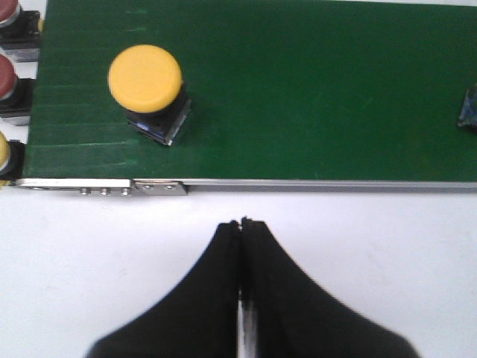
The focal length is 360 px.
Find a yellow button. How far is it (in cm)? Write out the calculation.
Location: (144, 77)
Endpoints: (108, 78), (181, 78)
Size in the image = 181 − 108 = 73 px
Actual size ≈ 4.2 cm
Depth = focal length × actual size ÷ size in the image = 360 × 4.2 ÷ 73 = 20.7 cm
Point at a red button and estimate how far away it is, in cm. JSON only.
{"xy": [7, 71], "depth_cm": 26.3}
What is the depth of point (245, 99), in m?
0.28
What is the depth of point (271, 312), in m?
0.07
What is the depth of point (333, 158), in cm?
27.0
